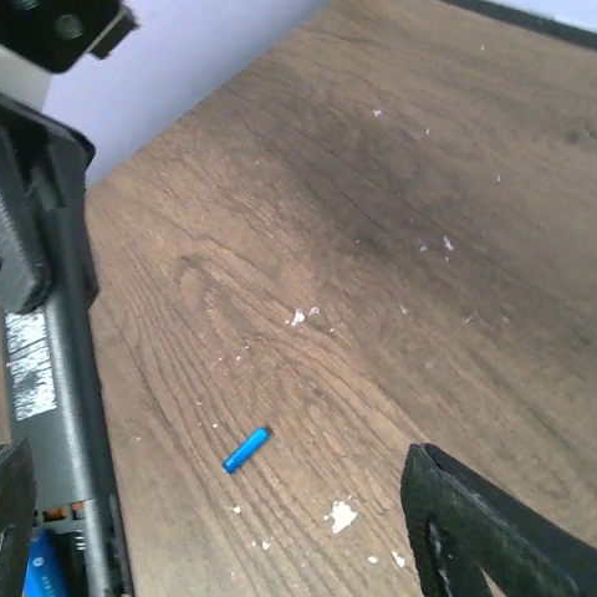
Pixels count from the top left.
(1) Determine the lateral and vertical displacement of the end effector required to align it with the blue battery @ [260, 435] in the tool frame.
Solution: 20 millimeters right; 186 millimeters down
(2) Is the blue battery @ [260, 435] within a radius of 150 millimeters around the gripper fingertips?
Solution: Nope
